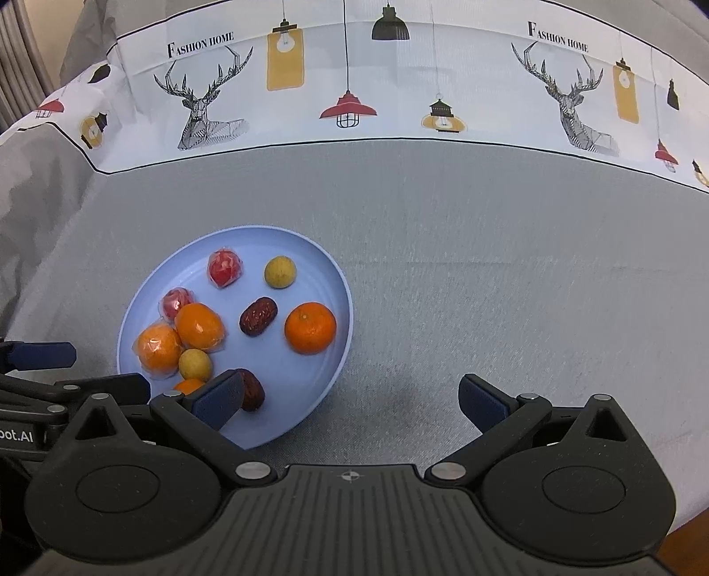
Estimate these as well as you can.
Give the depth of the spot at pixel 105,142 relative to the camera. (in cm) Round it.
42 cm
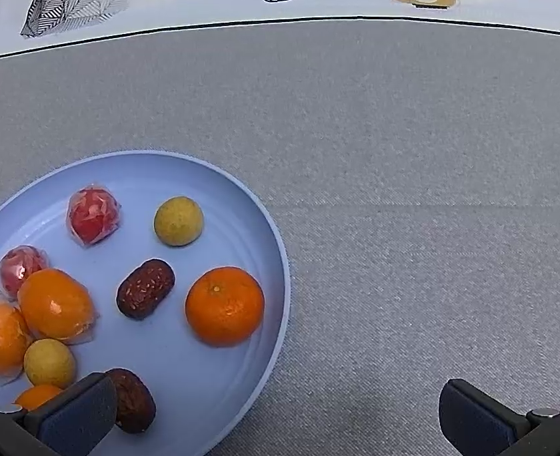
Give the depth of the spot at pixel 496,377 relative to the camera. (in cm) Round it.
21 cm
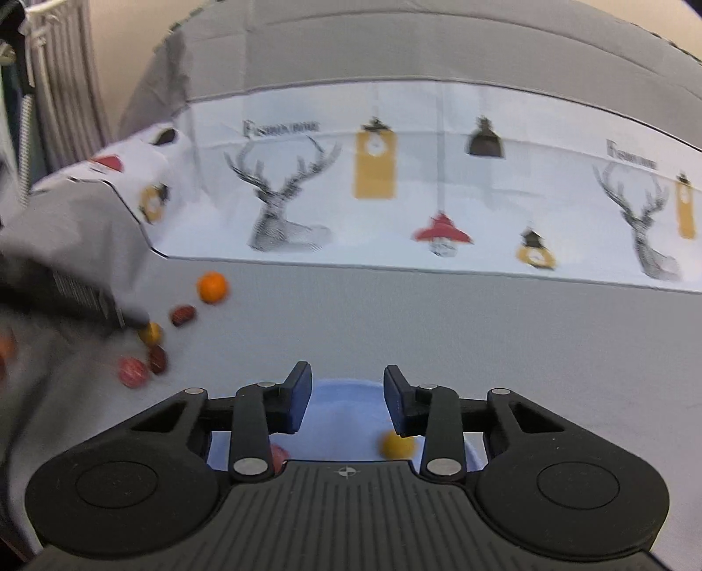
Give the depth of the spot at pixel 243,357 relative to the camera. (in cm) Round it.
31 cm
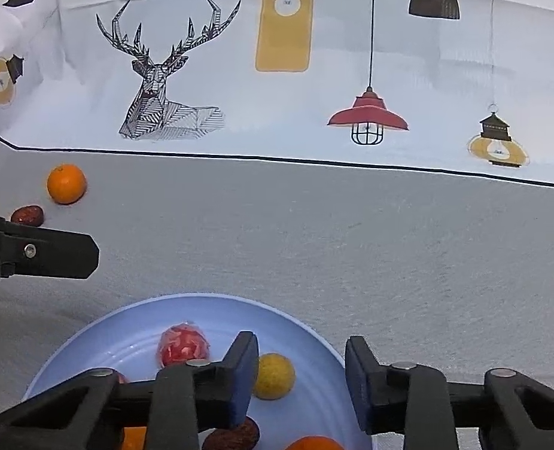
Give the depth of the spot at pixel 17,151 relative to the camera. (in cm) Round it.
47 cm
